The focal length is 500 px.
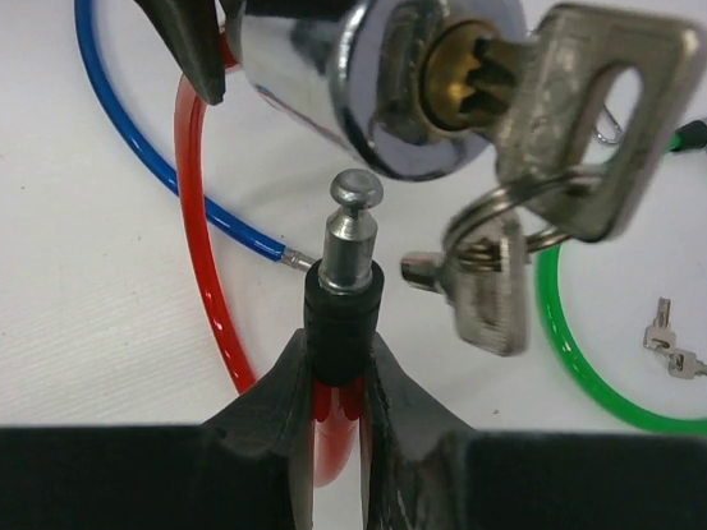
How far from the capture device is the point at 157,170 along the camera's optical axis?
32.1cm

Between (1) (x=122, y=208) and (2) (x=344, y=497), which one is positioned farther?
(1) (x=122, y=208)

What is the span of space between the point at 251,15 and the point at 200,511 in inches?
2.72

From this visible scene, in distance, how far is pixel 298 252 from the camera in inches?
12.27

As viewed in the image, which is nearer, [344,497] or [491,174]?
[344,497]

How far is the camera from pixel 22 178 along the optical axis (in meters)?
0.32

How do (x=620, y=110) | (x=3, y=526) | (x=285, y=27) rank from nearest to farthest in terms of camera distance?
(x=3, y=526), (x=285, y=27), (x=620, y=110)

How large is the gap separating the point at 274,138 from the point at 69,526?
1.109ft

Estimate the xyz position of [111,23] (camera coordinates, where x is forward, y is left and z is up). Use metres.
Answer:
(0.369, 0.179, 0.179)

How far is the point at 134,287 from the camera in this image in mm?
300

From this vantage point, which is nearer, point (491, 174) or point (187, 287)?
point (187, 287)

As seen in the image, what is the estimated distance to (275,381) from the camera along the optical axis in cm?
10.1

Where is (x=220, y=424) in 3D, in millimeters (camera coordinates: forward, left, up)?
(77, 21, -25)

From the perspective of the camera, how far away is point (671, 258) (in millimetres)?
354

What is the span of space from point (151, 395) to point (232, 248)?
10.0 centimetres

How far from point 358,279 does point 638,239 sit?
1.070 feet

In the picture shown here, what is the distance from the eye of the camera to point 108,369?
11.08 inches

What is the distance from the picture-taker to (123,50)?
36.1cm

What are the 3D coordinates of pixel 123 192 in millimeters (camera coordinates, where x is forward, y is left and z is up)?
(321, 149, 47)

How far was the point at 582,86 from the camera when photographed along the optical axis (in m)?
0.05

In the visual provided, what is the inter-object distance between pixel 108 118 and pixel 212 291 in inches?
6.05

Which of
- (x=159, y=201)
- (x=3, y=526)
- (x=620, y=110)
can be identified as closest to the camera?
(x=3, y=526)

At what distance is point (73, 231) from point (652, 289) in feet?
1.26
